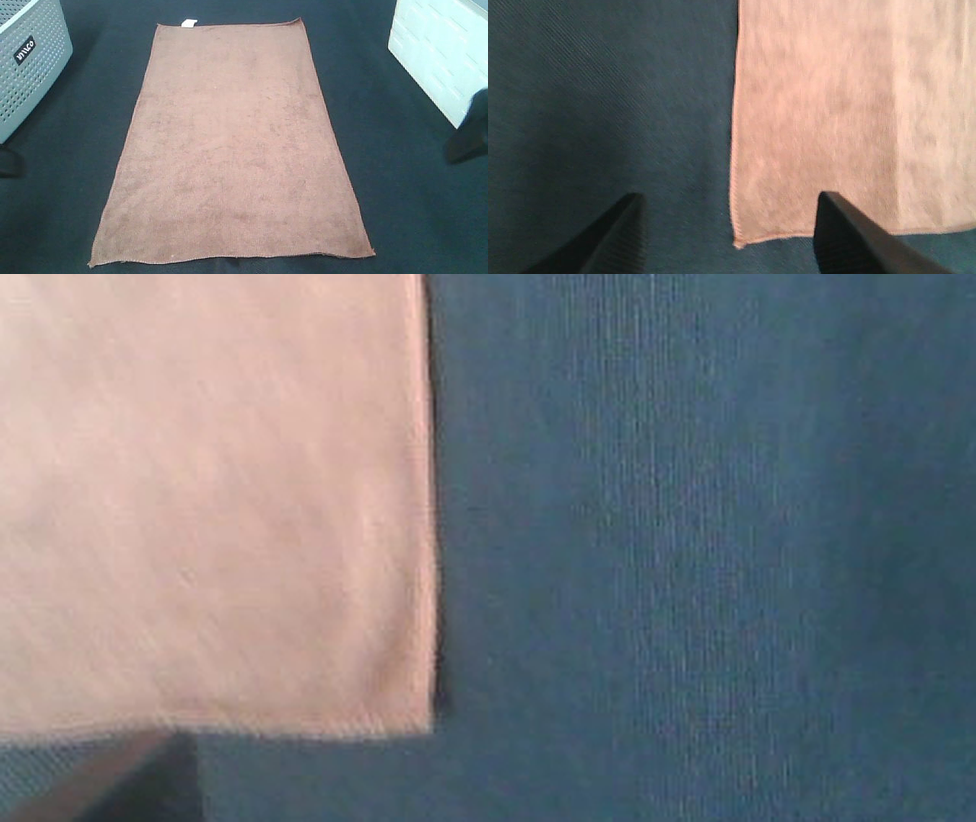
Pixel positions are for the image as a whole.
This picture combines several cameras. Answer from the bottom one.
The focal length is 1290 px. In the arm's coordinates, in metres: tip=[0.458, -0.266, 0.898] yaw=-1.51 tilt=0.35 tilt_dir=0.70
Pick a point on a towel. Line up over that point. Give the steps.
Towel: at (110, 321)
Spot straight below the gripper: (795, 573)
Error right in the image ≈ -0.161 m
Error up in the image ≈ 0.052 m
Image right, in the arm's axes = (cos(yaw), sin(yaw)) = (cos(-1.51), sin(-1.51)) = (0.061, -0.998)
Image up, in the arm's axes = (-sin(yaw), cos(yaw)) = (0.998, 0.061)
Move = error right × image right + error up × image up = -0.161 × (0.061, -0.998) + 0.052 × (0.998, 0.061) = (0.042, 0.164) m
Target = tip + move = (0.458, -0.266) + (0.042, 0.164) = (0.500, -0.102) m
Length of the move = √(0.042² + 0.164²) = 0.169 m
Lined up to begin with (within 0.02 m)? 0.169 ≥ 0.02, so no
